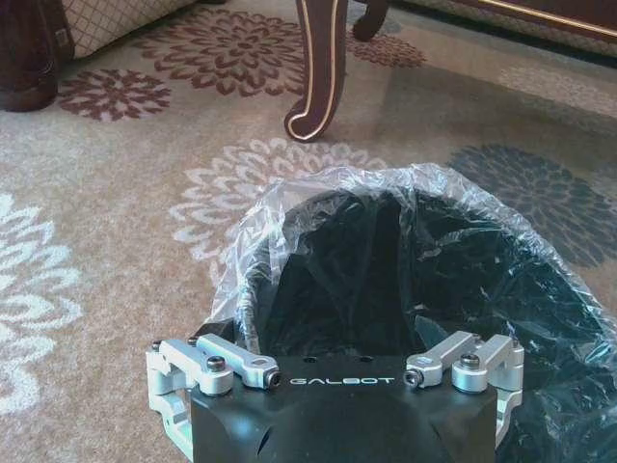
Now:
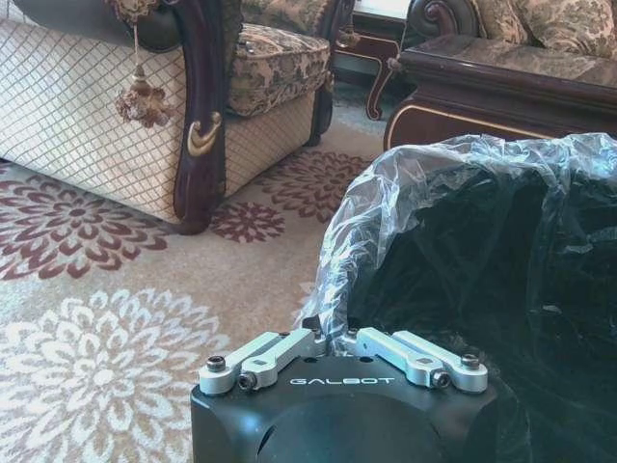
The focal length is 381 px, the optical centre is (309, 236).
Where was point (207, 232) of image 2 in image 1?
[52, 108]
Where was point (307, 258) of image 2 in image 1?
[198, 137]
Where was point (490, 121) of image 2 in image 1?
out of view
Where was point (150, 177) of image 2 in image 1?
out of view
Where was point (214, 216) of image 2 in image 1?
[64, 86]
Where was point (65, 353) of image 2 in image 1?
out of view
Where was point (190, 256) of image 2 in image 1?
[19, 139]
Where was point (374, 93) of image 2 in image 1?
out of view
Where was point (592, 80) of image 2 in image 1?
out of view
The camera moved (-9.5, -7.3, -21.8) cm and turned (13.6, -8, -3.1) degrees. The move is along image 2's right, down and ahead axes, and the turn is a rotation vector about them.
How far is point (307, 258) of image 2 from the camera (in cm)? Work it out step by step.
Match in image 1: (198, 137)
Lens distortion: small
Without the rotation = (198, 137) rotated by (-13.6, 8, 3.1) degrees = (259, 227)
Shift in x = 259 - 307 = -48 px
Pixels from centre = 259 - 309 = -50 px
Depth = (focal length × move right - pixels from centre × move ahead) / shift = (381 × (-9.5) - (-50) × (-21.8)) / (-48) = (-3619.5 - 1090) / (-48) = -4709.5 / (-48) = 98.1 cm
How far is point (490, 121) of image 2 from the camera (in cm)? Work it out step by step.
Match in image 1: out of view, so can't triangulate
Depth ≈ 74.8 cm
